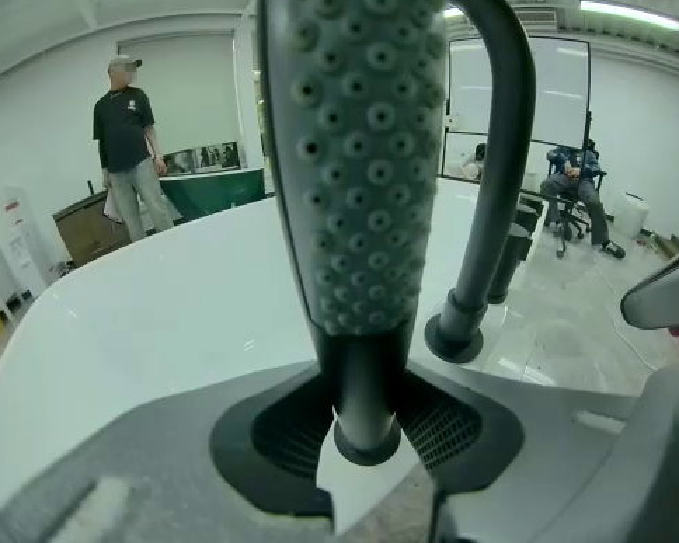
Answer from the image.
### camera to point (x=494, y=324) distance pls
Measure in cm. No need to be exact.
About 18 cm from the camera.

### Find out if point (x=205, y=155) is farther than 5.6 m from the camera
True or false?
False.

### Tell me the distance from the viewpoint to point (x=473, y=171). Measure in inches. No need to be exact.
About 90 in from the camera.

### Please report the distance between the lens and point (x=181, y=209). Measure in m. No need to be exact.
Maybe 2.00 m.

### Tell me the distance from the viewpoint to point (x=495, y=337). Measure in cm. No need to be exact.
Approximately 17 cm.

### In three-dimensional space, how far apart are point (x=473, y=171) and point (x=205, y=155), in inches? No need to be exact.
Looks like 141 in.

